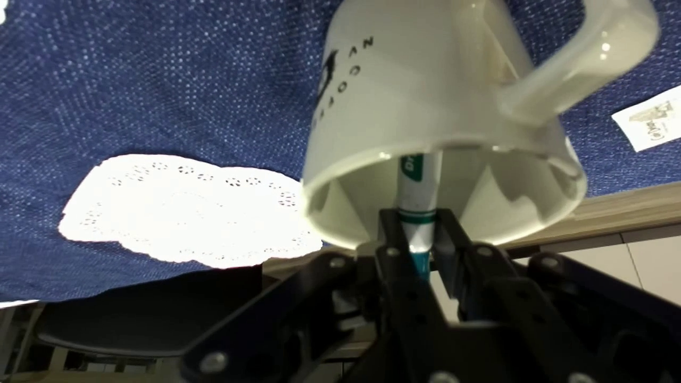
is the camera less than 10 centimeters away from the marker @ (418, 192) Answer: No.
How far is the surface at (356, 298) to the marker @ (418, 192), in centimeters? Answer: 5.2 centimeters.
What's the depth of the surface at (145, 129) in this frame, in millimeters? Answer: 229 millimeters.
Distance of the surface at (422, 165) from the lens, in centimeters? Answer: 14.9 centimeters.
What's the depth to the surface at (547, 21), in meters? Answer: 0.169 meters.
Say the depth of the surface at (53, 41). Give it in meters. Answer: 0.170 meters.
